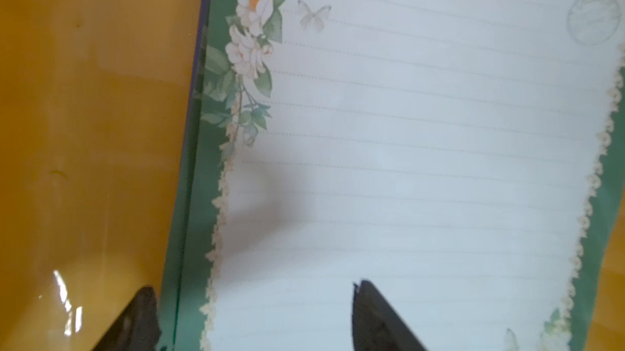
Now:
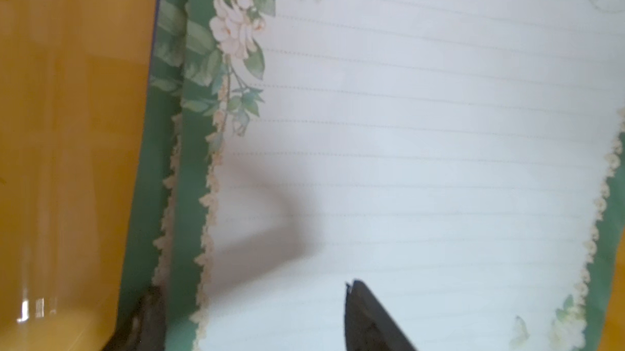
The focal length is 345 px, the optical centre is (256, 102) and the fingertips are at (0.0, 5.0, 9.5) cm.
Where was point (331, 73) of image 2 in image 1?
[331, 94]
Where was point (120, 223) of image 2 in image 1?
[159, 219]
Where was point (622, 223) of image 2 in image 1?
[605, 240]
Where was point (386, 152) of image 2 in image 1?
[380, 166]
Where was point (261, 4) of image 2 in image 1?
[269, 33]
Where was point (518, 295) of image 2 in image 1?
[508, 308]
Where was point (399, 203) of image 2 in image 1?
[393, 214]
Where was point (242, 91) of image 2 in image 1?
[251, 106]
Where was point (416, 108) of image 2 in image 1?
[408, 126]
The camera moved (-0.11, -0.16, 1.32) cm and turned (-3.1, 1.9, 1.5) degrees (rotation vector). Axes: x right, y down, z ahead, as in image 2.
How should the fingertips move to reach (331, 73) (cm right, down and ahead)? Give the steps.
Same point in image 1: (331, 94)
Lens distortion: small
Without the rotation = (331, 94) rotated by (3.1, -1.9, -1.5) degrees = (319, 74)
Parallax in x = 319 - 331 = -12 px
Pixels from centre = 319 - 256 = 63 px
Depth = (focal length · move right - pixels from centre · move ahead) / parallax = (345 · (-0.11) - 63 · 1.32) / (-12) = (-37.95 - 83.16) / (-12) = -121.11 / (-12) = 10.1 cm
Right of the camera = (x - centre x) · depth / focal length = (331 - 256) · 10.1 / 345 = 2.2 cm
Down from the camera = (y - centre y) · depth / focal length = (73 - 102) · 10.1 / 345 = -0.8 cm
From the fingertips = (right, down, depth) - fingertips = (2.2, -0.8, 10.1) - (0.0, 5.0, 9.5) = (2.2, -5.8, 0.6) cm
Is that point where the fingertips would close? no
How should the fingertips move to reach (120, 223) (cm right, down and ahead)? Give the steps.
Same point in image 1: (159, 219)
Lens distortion: small, but non-square pixels can throw off triangulation
Depth ≈ 9.6 cm
Right of the camera ≈ -3.8 cm
Down from the camera ≈ 3.1 cm
From the fingertips = (right, down, depth) - fingertips = (-3.8, 3.1, 9.6) - (0.0, 5.0, 9.5) = (-3.8, -1.9, 0.1) cm
Is that point where the fingertips would close? maybe
